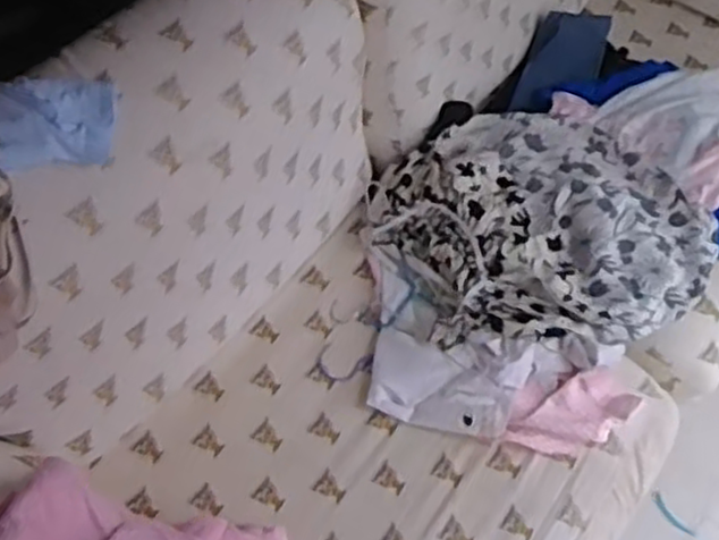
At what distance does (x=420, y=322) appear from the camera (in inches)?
53.69

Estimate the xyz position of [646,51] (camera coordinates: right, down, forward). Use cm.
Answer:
(60.9, -47.1, 179.5)

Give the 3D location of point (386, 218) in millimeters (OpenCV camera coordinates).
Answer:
(44, -93, 1444)

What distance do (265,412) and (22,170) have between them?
56.5 centimetres

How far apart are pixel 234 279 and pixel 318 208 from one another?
21.5 cm

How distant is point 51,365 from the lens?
1.030m

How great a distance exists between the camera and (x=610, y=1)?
6.126 ft

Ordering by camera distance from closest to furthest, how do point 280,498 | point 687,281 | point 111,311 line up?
point 111,311 → point 280,498 → point 687,281

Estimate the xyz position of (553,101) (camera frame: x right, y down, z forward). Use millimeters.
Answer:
(373, -329, 1611)

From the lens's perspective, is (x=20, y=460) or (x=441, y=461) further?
(x=441, y=461)

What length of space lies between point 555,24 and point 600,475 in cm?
89.7

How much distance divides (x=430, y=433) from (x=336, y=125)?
0.515 m

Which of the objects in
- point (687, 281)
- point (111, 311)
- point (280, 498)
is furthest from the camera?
point (687, 281)

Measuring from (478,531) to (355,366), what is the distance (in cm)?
30.3

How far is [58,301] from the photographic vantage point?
972 millimetres

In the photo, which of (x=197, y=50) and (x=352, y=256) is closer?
(x=197, y=50)

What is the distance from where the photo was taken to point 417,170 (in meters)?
1.471

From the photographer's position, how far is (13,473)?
105.6 cm

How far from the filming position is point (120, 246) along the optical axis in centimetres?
101.4

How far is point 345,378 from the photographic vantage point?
4.385 ft

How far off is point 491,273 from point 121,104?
2.220 ft

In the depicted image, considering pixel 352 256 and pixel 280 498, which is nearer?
pixel 280 498

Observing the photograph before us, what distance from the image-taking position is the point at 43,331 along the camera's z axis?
97.7 centimetres
